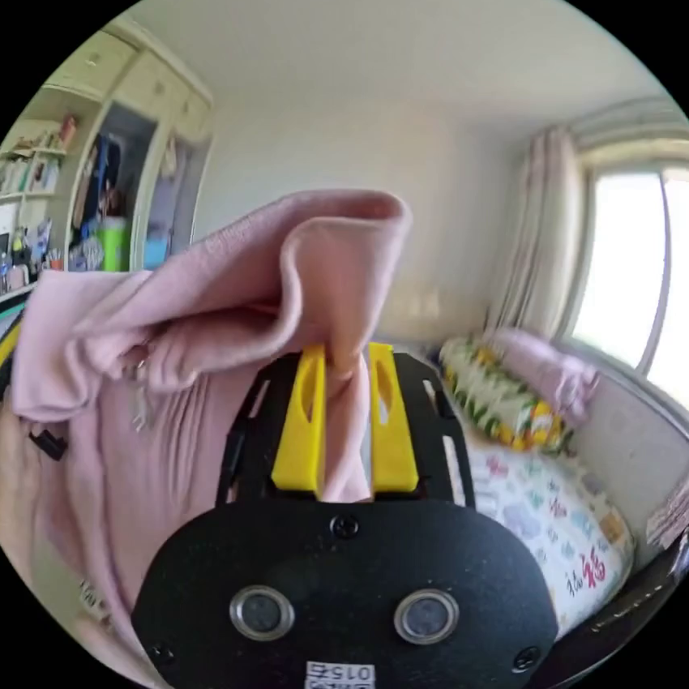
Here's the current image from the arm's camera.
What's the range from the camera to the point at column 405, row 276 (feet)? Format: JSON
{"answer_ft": 8.0}
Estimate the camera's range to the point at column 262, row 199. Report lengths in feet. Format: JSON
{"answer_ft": 7.0}
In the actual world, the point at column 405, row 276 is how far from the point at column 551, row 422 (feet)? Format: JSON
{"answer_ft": 6.5}
